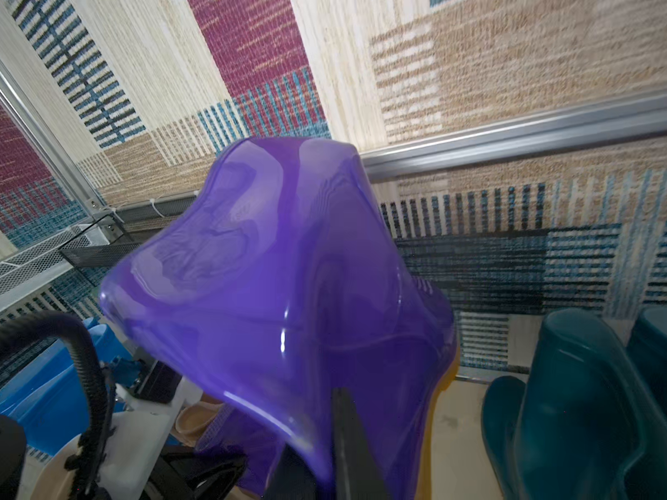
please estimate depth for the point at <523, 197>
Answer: Around 35.7 centimeters.
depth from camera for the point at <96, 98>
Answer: Around 48.5 centimeters.
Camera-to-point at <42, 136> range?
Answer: Around 57.9 centimeters.
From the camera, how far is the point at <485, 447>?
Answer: Around 39.9 centimeters.
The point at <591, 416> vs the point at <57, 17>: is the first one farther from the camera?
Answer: No.
